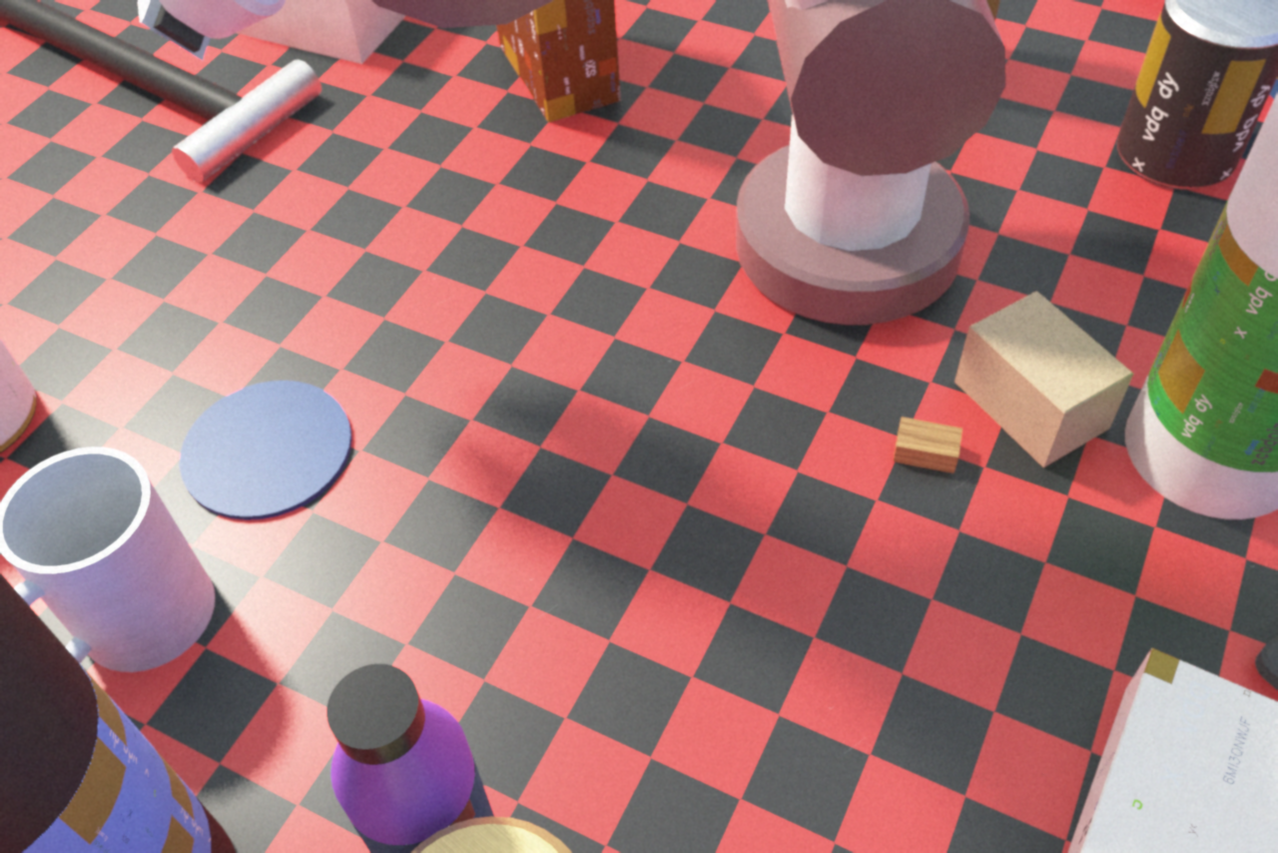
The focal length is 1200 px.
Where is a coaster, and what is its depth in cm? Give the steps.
Position in the image: (266, 449)
Edges: (188, 489), (343, 411)
Size in the image = √((343 - 188)² + (489 - 411)²) = 174 px
Physical size ≈ 9.0 cm
Distance from the camera = focal length · physical size / size in the image = 1200 · 9.0 / 174 = 62.1 cm
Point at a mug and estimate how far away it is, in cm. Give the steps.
Position in the image: (117, 587)
Edges: (40, 465), (162, 664)
Size in the image = √((162 - 40)² + (664 - 465)²) = 233 px
Physical size ≈ 10.9 cm
Distance from the camera = focal length · physical size / size in the image = 1200 · 10.9 / 233 = 56.1 cm
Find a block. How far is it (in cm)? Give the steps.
Position in the image: (928, 444)
Edges: (896, 439), (958, 450)
Size in the image = √((958 - 896)² + (450 - 439)²) = 63 px
Physical size ≈ 3.2 cm
Distance from the camera = focal length · physical size / size in the image = 1200 · 3.2 / 63 = 61.0 cm
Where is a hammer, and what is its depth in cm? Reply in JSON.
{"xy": [177, 86], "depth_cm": 82.1}
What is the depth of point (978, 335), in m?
0.625
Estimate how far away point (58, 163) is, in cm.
81.1
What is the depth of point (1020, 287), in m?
0.708
